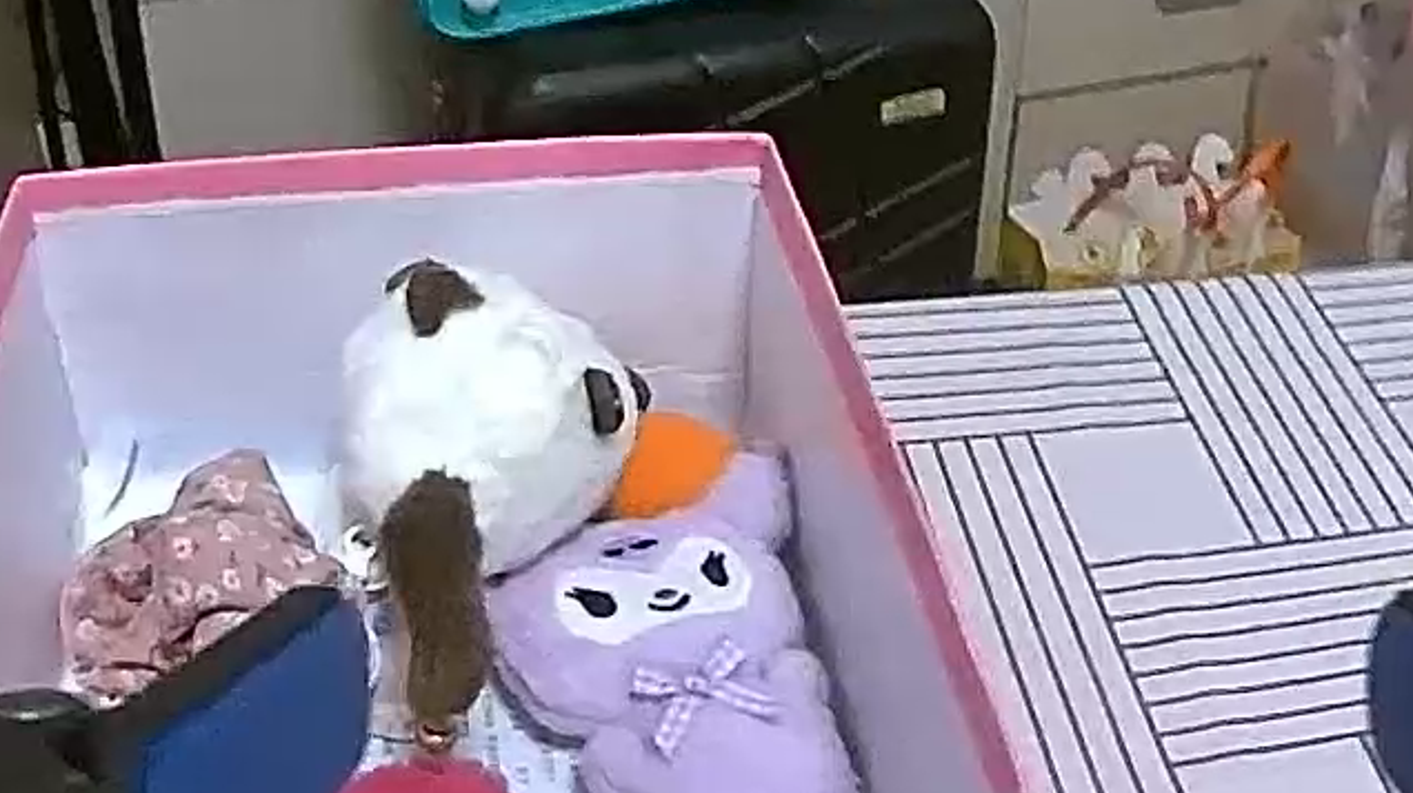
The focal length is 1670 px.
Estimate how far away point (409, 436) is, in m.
0.361
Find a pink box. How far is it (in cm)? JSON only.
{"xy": [149, 318], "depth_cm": 41.2}
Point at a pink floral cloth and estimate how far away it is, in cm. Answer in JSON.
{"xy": [174, 578], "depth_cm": 33.5}
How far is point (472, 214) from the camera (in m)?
0.418
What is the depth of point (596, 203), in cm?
42.5
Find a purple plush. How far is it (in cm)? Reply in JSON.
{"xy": [643, 638], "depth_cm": 36.8}
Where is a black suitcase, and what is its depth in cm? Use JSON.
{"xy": [865, 67], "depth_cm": 101.9}
